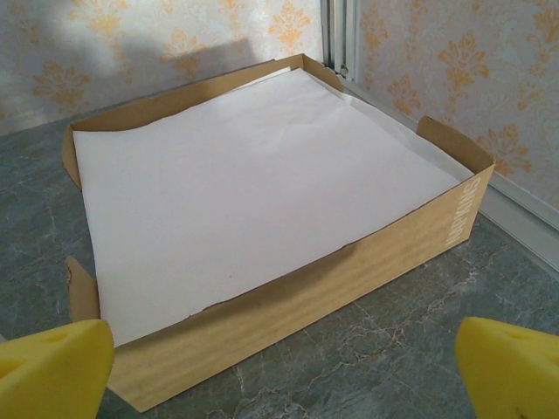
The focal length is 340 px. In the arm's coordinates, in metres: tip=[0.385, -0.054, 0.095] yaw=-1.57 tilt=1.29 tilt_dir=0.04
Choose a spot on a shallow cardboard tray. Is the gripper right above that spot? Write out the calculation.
Shallow cardboard tray: at (288, 315)
Spot straight below the gripper: (299, 389)
Error right in the picture ≈ -0.005 m
Error up in the picture ≈ 0.040 m
Picture right, in the arm's axes = (cos(yaw), sin(yaw)) = (cos(-1.57), sin(-1.57)) = (0.001, -1.000)
Picture up, in the arm's axes = (-sin(yaw), cos(yaw)) = (1.000, 0.001)
Move = error right × picture right + error up × picture up = -0.005 × (0.001, -1.000) + 0.040 × (1.000, 0.001) = (0.040, 0.005) m
Target = tip + move = (0.385, -0.054) + (0.040, 0.005) = (0.425, -0.049) m
Distance to move = √(0.040² + 0.005²) = 0.040 m
Lined up (within 0.02 m)? 0.040 ≥ 0.02, so no
